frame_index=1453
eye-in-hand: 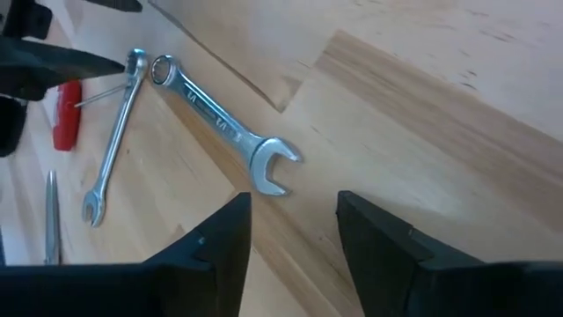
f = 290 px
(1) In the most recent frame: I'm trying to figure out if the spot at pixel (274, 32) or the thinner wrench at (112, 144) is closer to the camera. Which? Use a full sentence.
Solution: From the camera's viewpoint, the closer of the spot at pixel (274, 32) and the thinner wrench at (112, 144) is the spot at pixel (274, 32).
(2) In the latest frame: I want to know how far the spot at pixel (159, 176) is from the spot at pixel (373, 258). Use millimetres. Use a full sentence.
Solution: As the crow flies, the spot at pixel (159, 176) to the spot at pixel (373, 258) is 134 mm.
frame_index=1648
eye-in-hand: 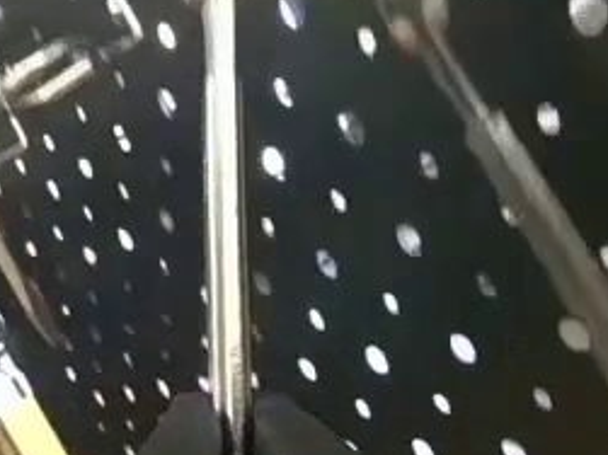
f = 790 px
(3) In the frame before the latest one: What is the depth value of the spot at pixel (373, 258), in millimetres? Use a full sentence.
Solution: Relative to the camera, the spot at pixel (373, 258) sits at a depth of 77 mm.
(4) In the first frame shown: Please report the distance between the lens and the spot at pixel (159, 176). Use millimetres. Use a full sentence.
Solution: Looking through the camera, the spot at pixel (159, 176) is about 169 mm away.
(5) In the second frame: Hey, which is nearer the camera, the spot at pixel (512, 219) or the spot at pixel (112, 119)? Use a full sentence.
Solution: For the spot at pixel (512, 219) versus the spot at pixel (112, 119), closer to the camera is the spot at pixel (512, 219).
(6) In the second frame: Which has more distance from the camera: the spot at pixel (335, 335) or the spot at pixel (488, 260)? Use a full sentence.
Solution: Measured from the camera, the farther of the spot at pixel (488, 260) and the spot at pixel (335, 335) is the spot at pixel (335, 335).
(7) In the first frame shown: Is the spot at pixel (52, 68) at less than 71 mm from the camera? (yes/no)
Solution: no
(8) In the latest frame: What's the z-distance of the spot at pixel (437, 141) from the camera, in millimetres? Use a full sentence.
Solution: Looking through the camera, the spot at pixel (437, 141) is about 150 mm away.
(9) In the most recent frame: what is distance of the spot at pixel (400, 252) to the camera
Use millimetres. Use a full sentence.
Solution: The distance between the camera and the spot at pixel (400, 252) comes out to 167 mm.
